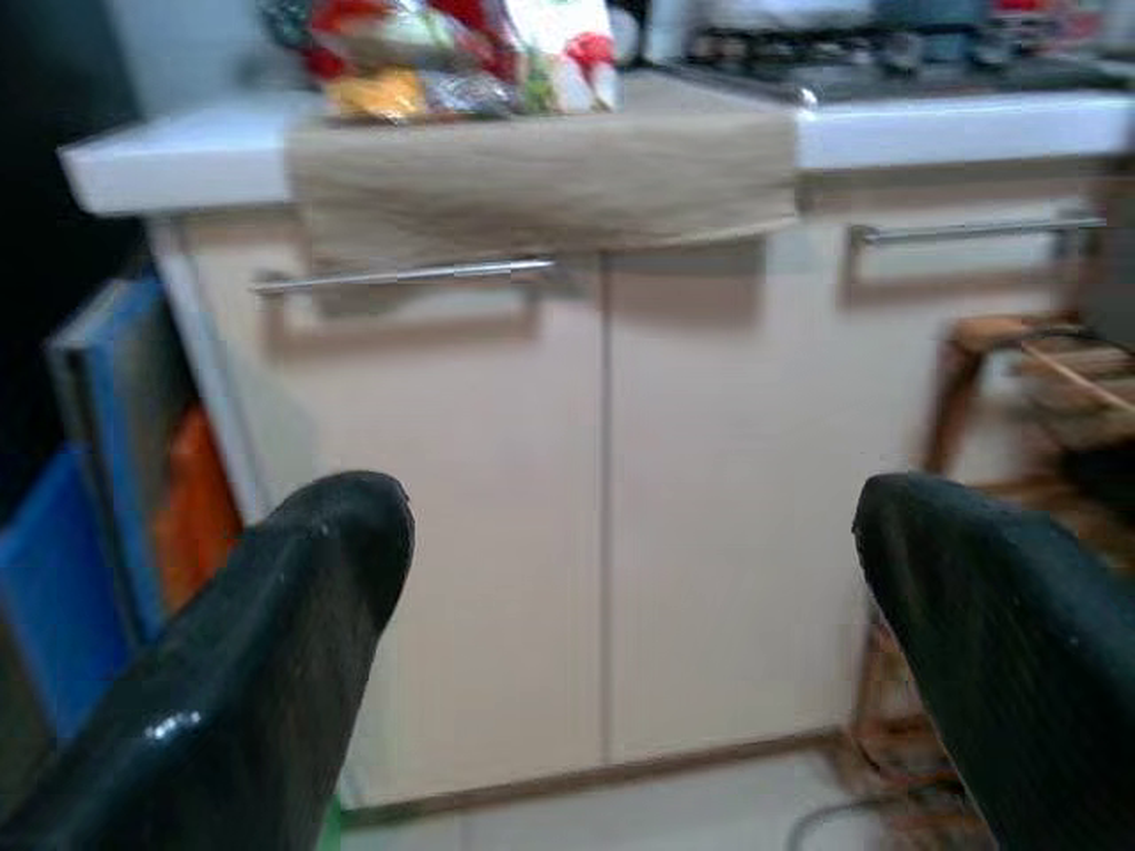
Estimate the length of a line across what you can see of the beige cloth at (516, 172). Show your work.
Real size ≈ 33.9 cm
Edge pixels: (296, 193), (795, 147)
Size in pixels = √((795 - 296)² + (193 - 147)²) = 501 px
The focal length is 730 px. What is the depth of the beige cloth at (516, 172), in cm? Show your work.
Depth = focal length × real size / size in pixels = 730 × 33.9 / 501 = 49.4 cm
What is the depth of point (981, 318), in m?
0.600
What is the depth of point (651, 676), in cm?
78.8
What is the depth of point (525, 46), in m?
0.501
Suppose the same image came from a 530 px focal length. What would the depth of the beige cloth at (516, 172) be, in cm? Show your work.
Depth = focal length × real size / size in pixels = 530 × 33.9 / 501 = 35.9 cm
